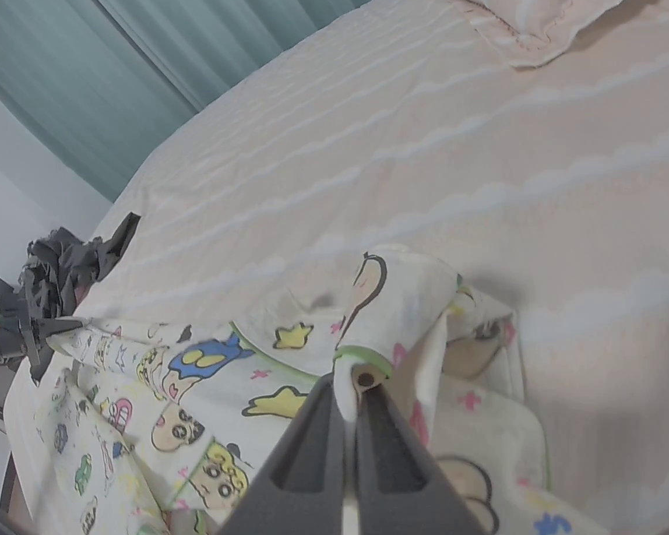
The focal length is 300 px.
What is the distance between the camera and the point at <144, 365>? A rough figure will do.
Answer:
0.23 meters
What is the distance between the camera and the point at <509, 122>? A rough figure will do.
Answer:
0.17 meters
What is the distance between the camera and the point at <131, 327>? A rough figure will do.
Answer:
0.32 meters
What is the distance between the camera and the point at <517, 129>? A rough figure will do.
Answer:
0.17 meters
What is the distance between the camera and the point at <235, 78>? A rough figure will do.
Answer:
1.35 meters
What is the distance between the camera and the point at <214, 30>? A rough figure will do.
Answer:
1.13 meters
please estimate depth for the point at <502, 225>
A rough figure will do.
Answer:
0.15 meters
